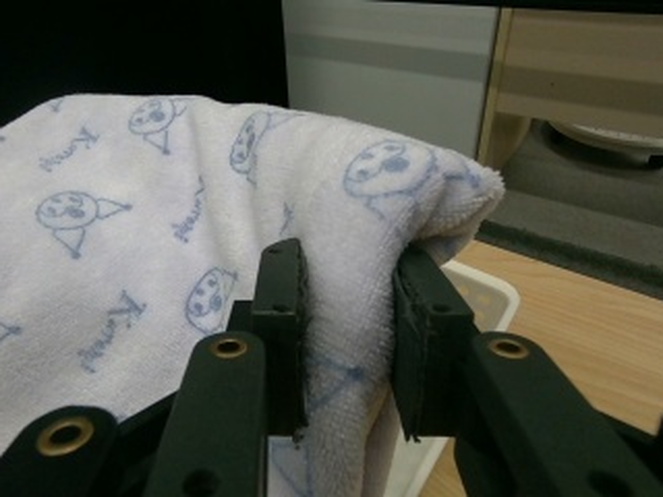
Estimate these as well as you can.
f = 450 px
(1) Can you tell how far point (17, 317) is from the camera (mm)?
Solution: about 111 mm
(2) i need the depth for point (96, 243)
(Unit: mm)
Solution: about 127 mm
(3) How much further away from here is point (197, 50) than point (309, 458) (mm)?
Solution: about 974 mm
